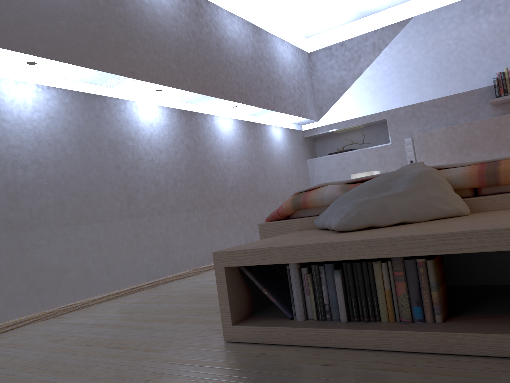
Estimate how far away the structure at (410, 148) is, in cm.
468.6
